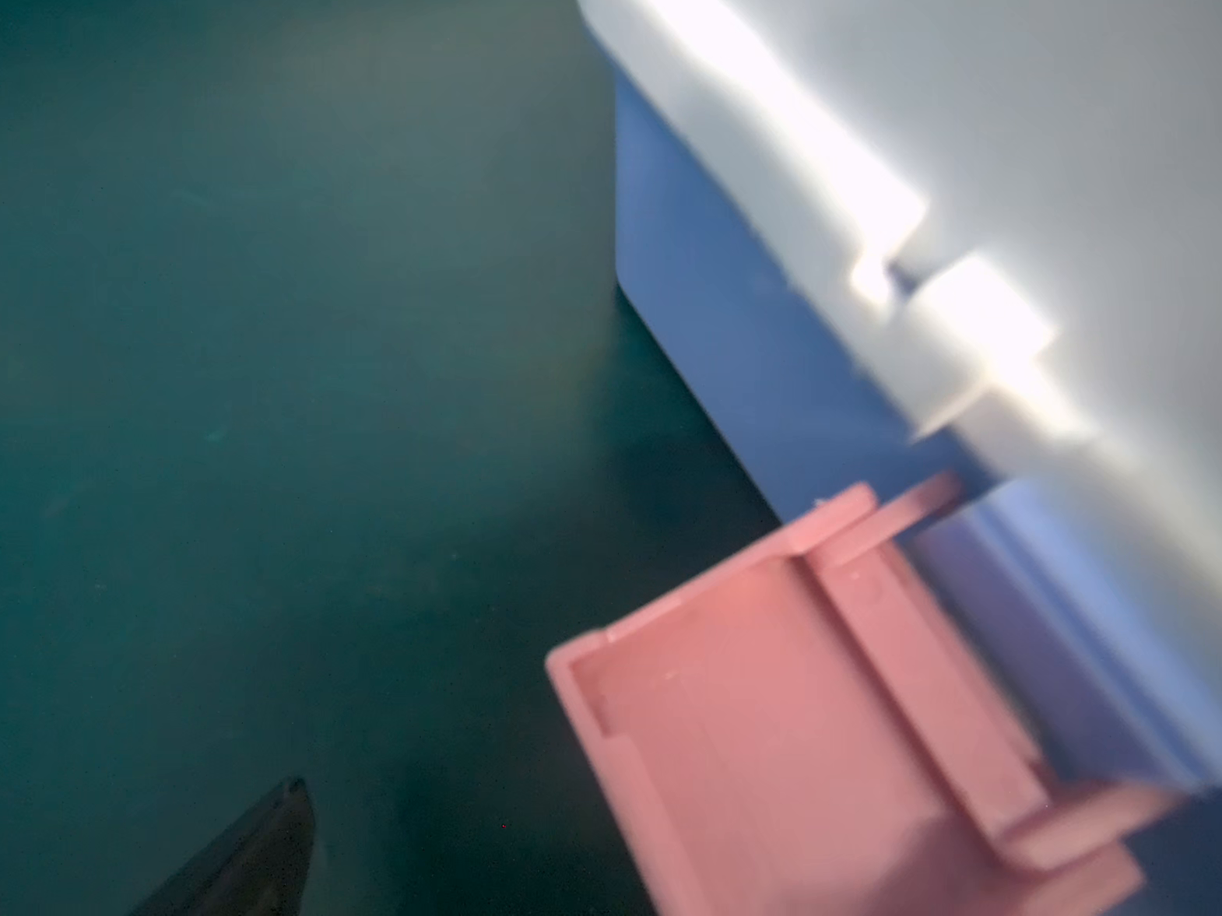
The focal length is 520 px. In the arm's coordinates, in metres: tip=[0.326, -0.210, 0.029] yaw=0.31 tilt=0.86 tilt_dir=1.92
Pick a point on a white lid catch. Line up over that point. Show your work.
White lid catch: at (967, 329)
Going straight down, the gripper lands at: (570, 778)
Offset right in the picture ≈ 0.045 m
Offset up in the picture ≈ 0.045 m
Picture right, in the arm's axes = (cos(yaw), sin(yaw)) = (cos(0.31), sin(0.31)) = (0.952, 0.305)
Picture up, in the arm's axes = (-sin(yaw), cos(yaw)) = (-0.305, 0.952)
Move = offset right * picture right + offset up * picture up = 0.045 * (0.952, 0.305) + 0.045 * (-0.305, 0.952) = (0.029, 0.057) m
Target = tip + move = (0.326, -0.210) + (0.029, 0.057) = (0.355, -0.153) m
Length of the move = sqrt(0.029^2 + 0.057^2) = 0.064 m
Already lined up (within 0.02 m)? 0.064 >= 0.02, so no
